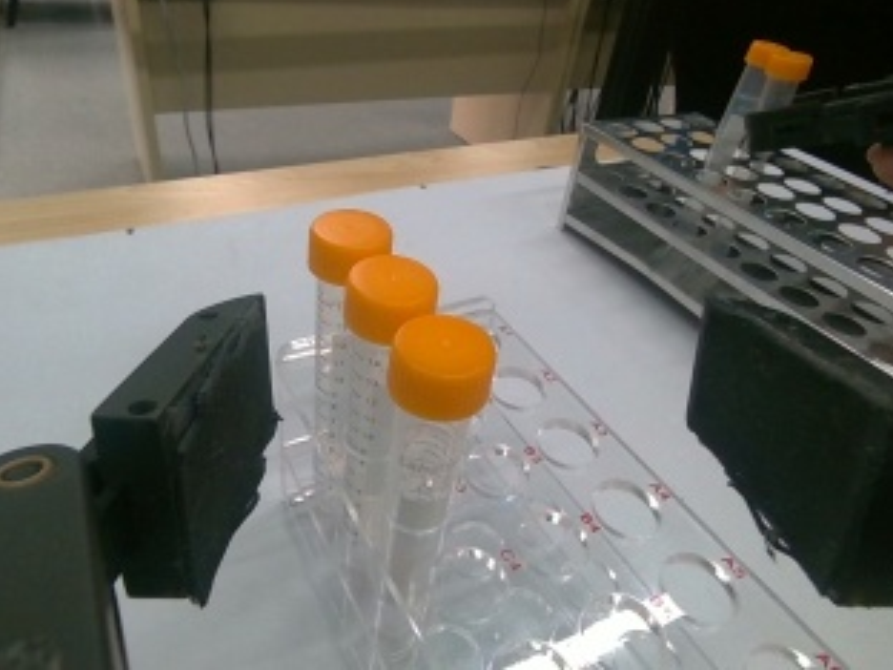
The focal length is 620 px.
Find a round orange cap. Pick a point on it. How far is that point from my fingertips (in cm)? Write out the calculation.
Where the fingertips would meet: pixel (472, 337), depth ~ 11.2 cm
Round orange cap: pixel (390, 279), depth ~ 13.7 cm
Ahead = object depth - fingertip depth = 13.7 - 11.2 = 2.5 cm
Right of the fingertips ~ -1.6 cm
Down from the fingertips ~ -1.2 cm
Straight-line distance = sqrt(ahead**2 + right**2 + down**2) = sqrt(2.5**2 + (-1.6)**2 + (-1.2)**2) = 3.2 cm
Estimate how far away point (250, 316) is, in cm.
9.0
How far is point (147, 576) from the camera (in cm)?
7.1
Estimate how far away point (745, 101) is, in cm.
36.4
